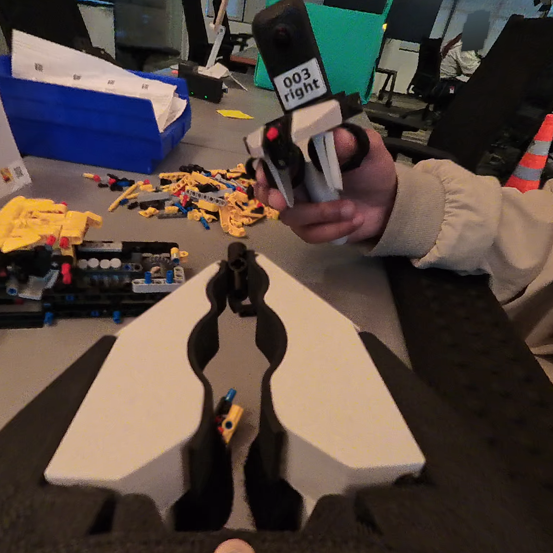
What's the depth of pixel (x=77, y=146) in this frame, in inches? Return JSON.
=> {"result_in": 20.7}
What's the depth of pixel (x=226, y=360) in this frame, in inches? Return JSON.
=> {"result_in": 10.9}
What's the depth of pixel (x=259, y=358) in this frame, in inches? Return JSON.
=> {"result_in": 11.3}
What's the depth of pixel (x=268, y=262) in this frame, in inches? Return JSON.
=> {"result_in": 5.0}
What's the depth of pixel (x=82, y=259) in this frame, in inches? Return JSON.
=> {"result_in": 11.3}
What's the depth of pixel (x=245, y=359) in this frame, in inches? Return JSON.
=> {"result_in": 11.1}
